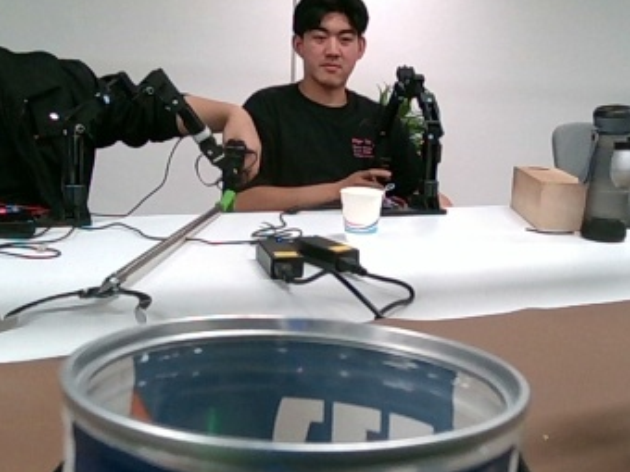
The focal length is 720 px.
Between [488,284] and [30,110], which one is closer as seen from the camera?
[488,284]

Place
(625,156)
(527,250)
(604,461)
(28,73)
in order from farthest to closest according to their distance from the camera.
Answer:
1. (28,73)
2. (527,250)
3. (604,461)
4. (625,156)

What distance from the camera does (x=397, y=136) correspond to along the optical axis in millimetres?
1951

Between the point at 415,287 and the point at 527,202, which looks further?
the point at 527,202

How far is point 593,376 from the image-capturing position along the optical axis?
635 mm

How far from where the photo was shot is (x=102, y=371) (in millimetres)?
134

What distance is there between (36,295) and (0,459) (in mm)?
406

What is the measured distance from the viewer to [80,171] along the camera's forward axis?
54.47 inches

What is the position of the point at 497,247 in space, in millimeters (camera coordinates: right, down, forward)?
(299, 18, 1164)

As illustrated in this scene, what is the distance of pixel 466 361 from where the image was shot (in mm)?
141

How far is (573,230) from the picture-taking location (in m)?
1.314

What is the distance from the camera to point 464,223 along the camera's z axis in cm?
137.2

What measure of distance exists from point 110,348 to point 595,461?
0.444m

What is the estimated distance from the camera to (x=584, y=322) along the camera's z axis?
2.550 ft

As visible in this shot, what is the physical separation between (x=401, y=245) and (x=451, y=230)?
0.577 feet

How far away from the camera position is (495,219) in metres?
1.407

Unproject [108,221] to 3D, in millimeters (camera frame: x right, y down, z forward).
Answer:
(-357, -26, 1264)

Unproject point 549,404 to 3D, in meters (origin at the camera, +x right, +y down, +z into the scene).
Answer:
(0.191, 0.137, 0.578)

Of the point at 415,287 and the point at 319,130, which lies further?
the point at 319,130

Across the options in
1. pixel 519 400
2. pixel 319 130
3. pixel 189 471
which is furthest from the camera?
pixel 319 130

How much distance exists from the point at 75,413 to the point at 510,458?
67 mm

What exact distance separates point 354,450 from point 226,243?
1045 millimetres

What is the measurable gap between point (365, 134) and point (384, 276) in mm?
1046
